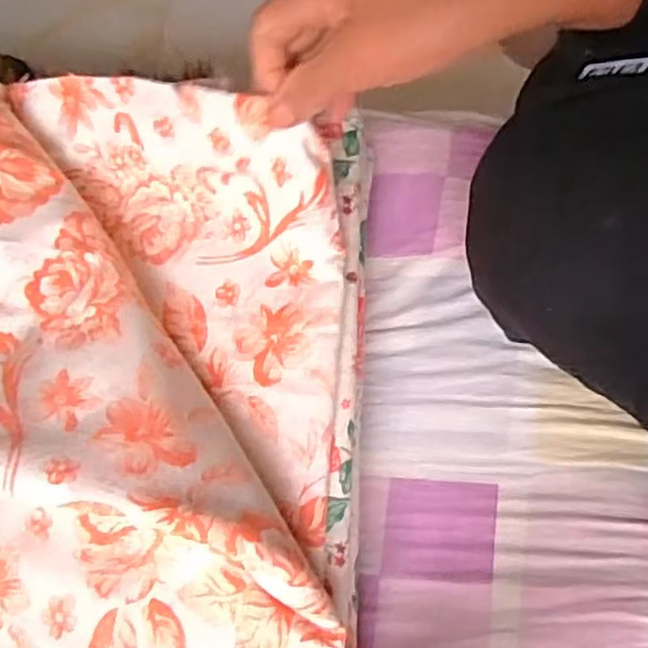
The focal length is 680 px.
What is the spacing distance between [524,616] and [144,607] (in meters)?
0.230

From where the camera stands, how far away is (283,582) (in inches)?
13.32

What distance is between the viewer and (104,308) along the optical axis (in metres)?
0.388

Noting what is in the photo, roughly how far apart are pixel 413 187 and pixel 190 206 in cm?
17.0

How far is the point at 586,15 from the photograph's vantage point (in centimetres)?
32.2

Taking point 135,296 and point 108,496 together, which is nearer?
point 108,496

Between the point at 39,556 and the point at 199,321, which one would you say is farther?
the point at 199,321

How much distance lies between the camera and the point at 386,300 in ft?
1.626

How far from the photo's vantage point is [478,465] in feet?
1.454

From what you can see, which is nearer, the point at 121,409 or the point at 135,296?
the point at 121,409

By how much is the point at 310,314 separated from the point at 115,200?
0.153 m

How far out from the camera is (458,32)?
0.329 m

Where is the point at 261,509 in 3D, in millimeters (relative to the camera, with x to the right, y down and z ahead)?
(-33, 99, 349)

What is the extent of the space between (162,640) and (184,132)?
11.25 inches

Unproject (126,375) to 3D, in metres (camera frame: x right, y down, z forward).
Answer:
(-0.105, 0.030, 0.365)

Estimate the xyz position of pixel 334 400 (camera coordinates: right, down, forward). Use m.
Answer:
(0.007, 0.047, 0.401)

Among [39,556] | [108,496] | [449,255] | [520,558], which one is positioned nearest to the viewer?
[108,496]

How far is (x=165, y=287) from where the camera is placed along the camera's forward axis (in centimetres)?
43.5

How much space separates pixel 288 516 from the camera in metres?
0.379

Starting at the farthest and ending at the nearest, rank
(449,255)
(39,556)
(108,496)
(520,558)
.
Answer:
(449,255), (520,558), (39,556), (108,496)

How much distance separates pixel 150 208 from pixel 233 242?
0.202 feet

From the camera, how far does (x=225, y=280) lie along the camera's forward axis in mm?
430

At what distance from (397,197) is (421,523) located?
0.781ft
